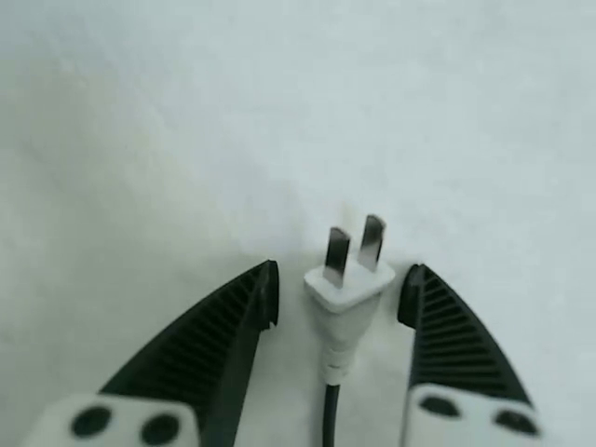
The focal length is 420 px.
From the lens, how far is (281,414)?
5.39 inches

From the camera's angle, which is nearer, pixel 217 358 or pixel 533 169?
pixel 217 358

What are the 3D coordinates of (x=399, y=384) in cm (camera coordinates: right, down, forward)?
(3.0, 5.1, 13.5)

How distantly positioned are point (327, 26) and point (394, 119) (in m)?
0.031

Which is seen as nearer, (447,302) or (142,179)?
(447,302)

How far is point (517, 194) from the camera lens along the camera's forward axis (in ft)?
0.396

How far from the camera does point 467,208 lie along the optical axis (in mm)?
122

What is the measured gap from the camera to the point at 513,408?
73 millimetres

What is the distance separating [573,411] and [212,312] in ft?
0.383

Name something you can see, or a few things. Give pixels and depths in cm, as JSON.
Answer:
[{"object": "white two-prong plug", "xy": [346, 284], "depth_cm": 12.0}]

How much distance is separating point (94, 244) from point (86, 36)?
0.202ft

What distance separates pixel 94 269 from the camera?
0.135 meters

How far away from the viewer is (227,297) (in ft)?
0.373

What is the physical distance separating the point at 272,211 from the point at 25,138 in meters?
0.078

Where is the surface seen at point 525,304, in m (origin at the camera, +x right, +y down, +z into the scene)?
(0.066, 0.024, 0.127)

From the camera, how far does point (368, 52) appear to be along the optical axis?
0.379 feet

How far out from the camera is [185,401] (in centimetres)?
8.0

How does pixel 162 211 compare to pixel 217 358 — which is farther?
pixel 162 211
